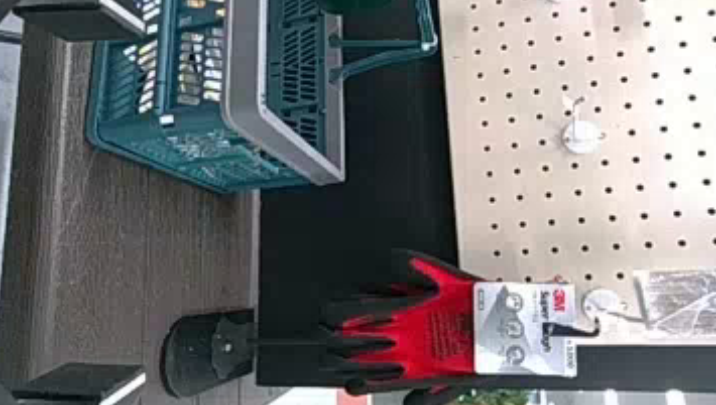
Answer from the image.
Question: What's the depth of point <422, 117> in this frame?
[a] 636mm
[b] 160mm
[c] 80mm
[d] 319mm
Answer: a

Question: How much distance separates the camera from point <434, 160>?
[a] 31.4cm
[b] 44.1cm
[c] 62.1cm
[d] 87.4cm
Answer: c

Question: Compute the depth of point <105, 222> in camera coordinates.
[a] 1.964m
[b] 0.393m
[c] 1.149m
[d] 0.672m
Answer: b

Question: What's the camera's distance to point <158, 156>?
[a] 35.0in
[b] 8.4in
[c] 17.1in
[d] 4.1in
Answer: c

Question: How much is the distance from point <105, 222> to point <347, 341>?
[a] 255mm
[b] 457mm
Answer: a

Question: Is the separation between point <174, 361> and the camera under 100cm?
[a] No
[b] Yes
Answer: b

